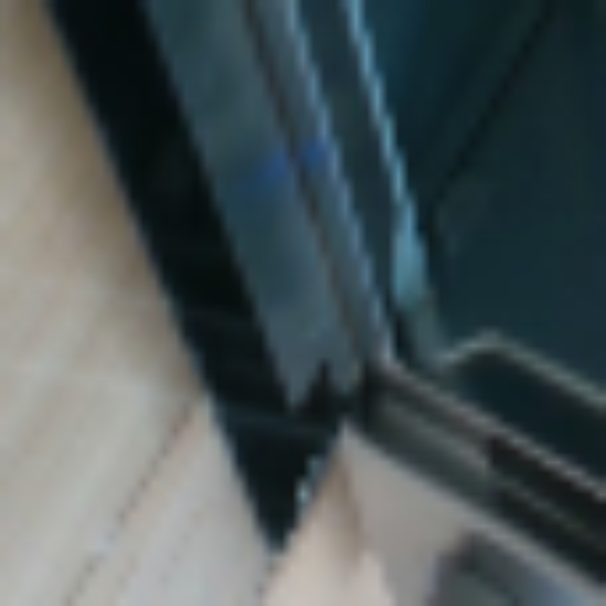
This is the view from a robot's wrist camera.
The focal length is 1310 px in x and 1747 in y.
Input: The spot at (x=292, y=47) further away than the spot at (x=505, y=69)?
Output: No.
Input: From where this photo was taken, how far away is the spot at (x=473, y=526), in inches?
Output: 8.9 inches.
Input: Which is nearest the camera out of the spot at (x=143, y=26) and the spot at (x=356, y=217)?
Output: The spot at (x=143, y=26).
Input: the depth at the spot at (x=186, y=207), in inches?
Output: 7.8 inches.
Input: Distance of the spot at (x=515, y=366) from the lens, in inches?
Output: 8.8 inches.
